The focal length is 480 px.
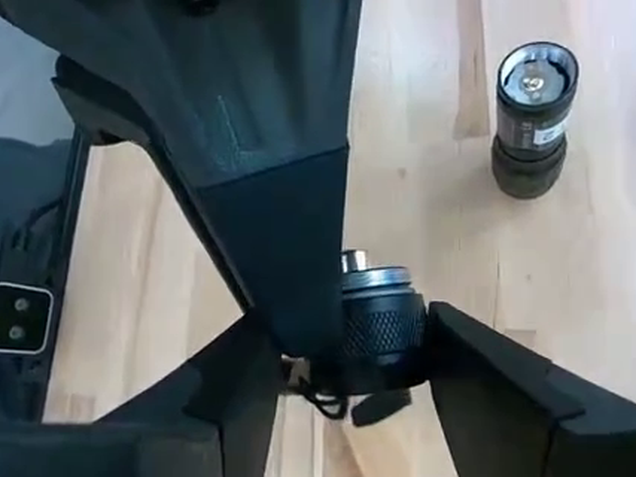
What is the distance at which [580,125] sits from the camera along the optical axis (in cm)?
25.7

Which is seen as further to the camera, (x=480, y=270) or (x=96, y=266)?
(x=96, y=266)

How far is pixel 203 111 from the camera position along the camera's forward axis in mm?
81

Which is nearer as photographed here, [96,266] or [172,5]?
[172,5]

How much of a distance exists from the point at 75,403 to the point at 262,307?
11.10 inches

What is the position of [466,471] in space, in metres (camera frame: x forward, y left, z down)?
(0.084, -0.026, 0.041)

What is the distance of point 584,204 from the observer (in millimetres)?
244

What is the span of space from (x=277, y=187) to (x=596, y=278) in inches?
8.03

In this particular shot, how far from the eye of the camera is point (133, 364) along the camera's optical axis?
0.31 metres

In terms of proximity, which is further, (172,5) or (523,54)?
(523,54)

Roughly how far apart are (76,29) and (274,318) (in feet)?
0.19

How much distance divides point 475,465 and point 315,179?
0.186 feet

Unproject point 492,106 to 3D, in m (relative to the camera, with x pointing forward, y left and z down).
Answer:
(0.276, -0.099, -0.075)

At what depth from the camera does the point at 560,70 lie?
18.1cm

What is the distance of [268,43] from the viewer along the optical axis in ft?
0.27

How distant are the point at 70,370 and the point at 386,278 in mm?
296

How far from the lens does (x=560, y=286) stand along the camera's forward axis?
0.24 meters

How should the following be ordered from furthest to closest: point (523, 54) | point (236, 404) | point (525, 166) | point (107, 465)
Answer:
point (525, 166)
point (523, 54)
point (236, 404)
point (107, 465)

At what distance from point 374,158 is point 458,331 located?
0.21m

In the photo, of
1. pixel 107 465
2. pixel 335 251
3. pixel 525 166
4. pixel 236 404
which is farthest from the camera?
pixel 525 166

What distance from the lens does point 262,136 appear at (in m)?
0.09

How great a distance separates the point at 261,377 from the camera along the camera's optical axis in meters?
0.08

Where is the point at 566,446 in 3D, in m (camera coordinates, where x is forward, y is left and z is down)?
(0.057, -0.030, 0.025)
